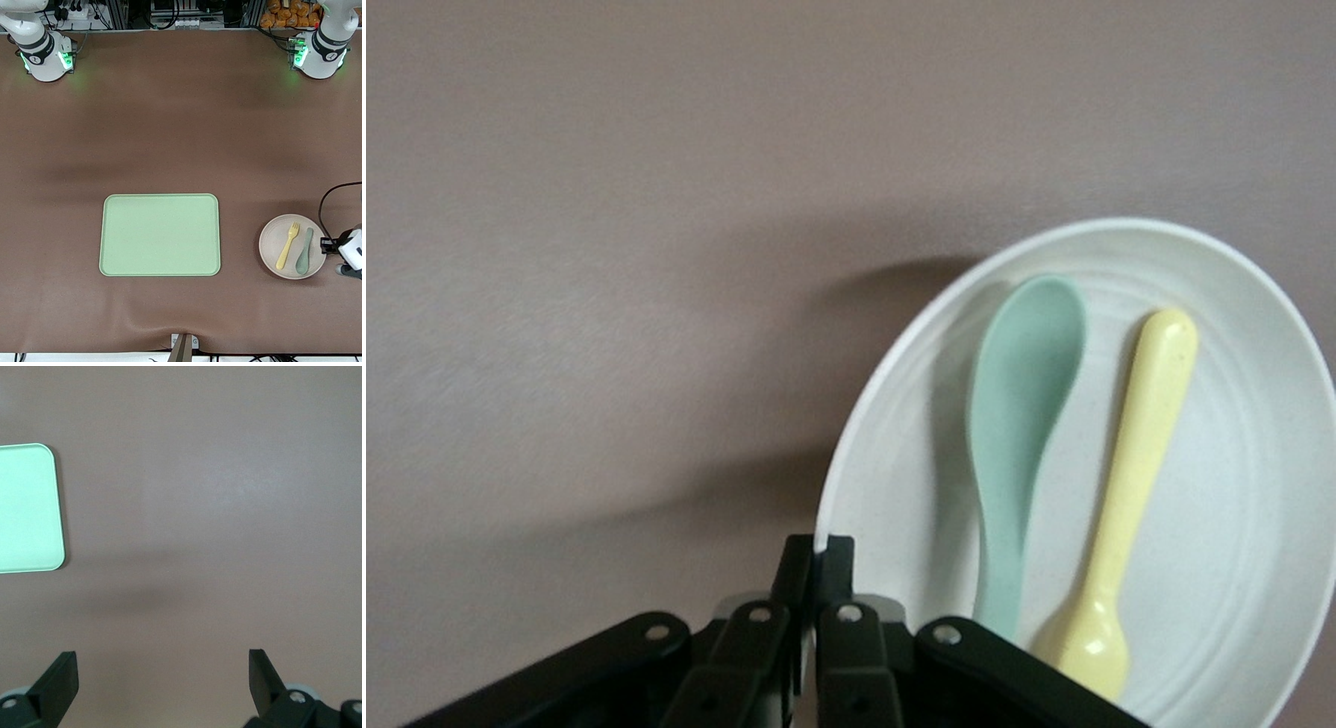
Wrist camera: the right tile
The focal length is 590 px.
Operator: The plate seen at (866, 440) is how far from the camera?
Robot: Somewhere near 18.7 cm.
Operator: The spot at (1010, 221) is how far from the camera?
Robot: Somewhere near 21.9 cm.
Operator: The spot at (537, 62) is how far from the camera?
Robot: Somewhere near 18.6 cm.
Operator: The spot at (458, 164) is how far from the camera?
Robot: Somewhere near 18.6 cm.
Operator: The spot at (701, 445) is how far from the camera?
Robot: Somewhere near 20.8 cm.
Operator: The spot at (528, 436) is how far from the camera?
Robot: Somewhere near 19.7 cm.
